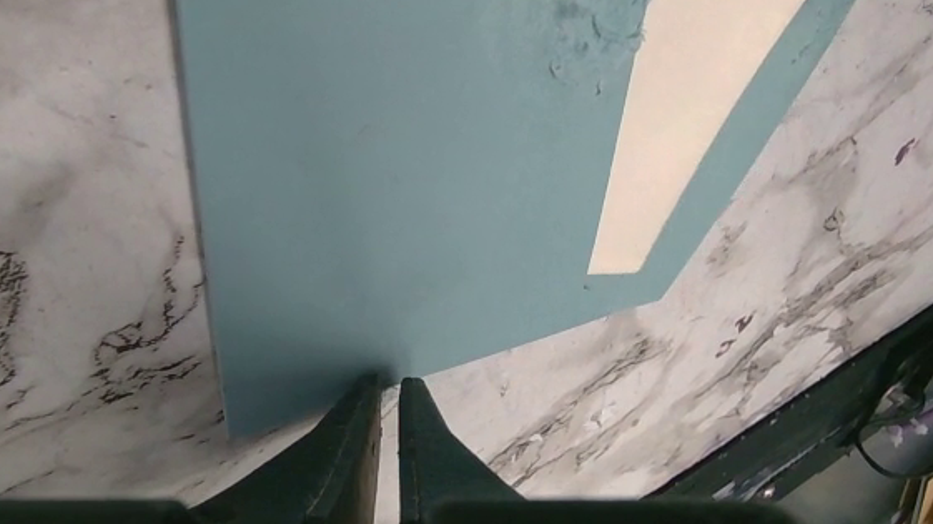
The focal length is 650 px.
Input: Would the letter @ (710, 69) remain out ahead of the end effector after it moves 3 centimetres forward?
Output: yes
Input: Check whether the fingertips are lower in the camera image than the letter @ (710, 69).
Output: Yes.
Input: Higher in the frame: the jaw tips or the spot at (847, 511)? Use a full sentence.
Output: In the frame, the jaw tips appear higher than the spot at (847, 511).
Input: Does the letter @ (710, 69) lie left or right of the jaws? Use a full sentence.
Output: With the gripper as reference, the letter @ (710, 69) sits to the right.
